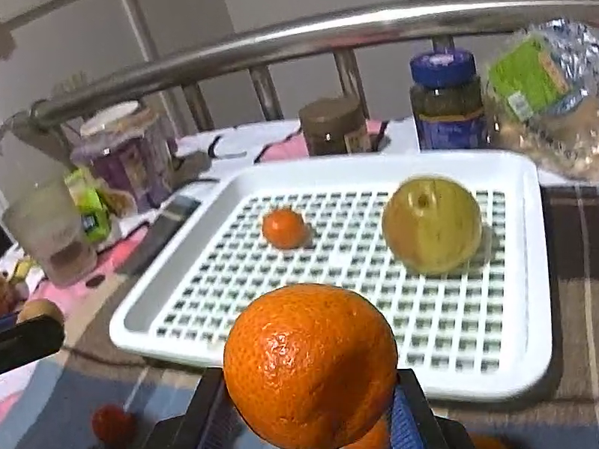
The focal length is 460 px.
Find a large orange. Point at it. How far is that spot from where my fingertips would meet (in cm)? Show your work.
Where the fingertips would meet: pixel (307, 388), depth ≈ 12.9 cm
Large orange: pixel (309, 354), depth ≈ 9.8 cm
Ahead = object depth - fingertip depth = 9.8 - 12.9 = -3.1 cm
Right of the fingertips ≈ 0.0 cm
Down from the fingertips ≈ -1.6 cm
Total distance = √(ahead² + right² + down²) = √((-3.1)² + 0.0² + (-1.6)²) = 3.5 cm
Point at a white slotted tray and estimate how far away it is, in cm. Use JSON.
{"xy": [476, 327], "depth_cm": 28.5}
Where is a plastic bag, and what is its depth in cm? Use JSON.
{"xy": [567, 100], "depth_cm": 35.6}
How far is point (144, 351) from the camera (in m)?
0.315
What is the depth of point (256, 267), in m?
0.394
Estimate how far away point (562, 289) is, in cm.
29.3
